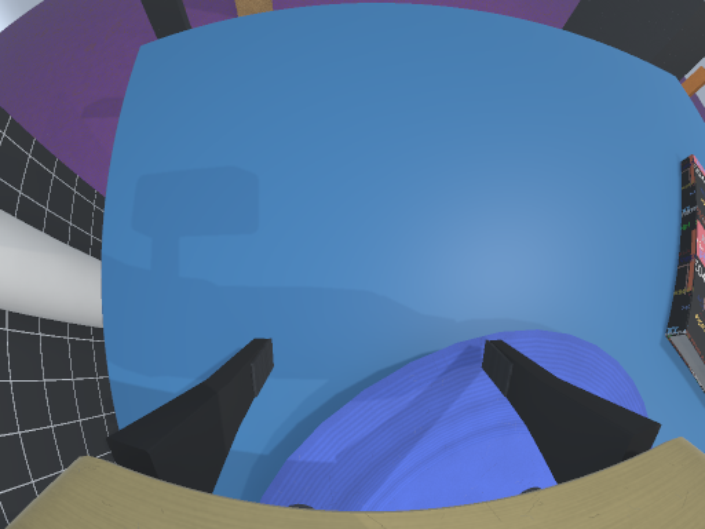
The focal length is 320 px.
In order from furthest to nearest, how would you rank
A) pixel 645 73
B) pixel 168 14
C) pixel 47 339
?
pixel 168 14 > pixel 645 73 > pixel 47 339

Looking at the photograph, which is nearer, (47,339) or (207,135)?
(207,135)

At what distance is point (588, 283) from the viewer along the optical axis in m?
0.160

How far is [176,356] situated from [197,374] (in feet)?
0.045

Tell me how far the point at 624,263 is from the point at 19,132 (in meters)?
0.581

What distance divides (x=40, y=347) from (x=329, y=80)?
37.8 centimetres

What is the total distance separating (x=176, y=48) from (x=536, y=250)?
29.4 cm

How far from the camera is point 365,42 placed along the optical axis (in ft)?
0.640

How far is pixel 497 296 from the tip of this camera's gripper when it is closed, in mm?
73

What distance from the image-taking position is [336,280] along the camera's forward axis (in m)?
0.149

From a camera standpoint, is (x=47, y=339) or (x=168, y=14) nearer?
(x=47, y=339)

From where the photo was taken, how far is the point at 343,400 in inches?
5.32

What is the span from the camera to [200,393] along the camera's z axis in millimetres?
70

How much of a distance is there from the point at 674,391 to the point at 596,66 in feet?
1.071

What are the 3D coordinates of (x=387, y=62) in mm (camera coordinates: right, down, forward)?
(24, -139, 190)

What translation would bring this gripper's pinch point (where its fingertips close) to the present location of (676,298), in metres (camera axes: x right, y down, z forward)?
(0.247, -0.010, 0.036)

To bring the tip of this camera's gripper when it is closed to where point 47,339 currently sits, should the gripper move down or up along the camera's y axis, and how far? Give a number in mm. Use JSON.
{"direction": "down", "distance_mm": 45}

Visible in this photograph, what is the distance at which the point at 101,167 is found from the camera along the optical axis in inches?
38.69

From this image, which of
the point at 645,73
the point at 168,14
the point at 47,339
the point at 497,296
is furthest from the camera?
the point at 168,14

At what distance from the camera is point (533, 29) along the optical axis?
9.02 inches

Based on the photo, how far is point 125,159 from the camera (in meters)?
0.158

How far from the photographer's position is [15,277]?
0.167 m

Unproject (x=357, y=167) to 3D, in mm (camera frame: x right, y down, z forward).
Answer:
(3, -52, 165)

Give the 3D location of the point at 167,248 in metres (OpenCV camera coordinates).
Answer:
(-0.096, -0.008, 0.146)

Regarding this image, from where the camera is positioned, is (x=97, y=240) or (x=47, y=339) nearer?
(x=47, y=339)

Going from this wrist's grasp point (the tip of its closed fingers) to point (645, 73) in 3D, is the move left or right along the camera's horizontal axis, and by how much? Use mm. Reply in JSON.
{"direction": "right", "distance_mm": 396}

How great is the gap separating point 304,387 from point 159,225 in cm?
11.3
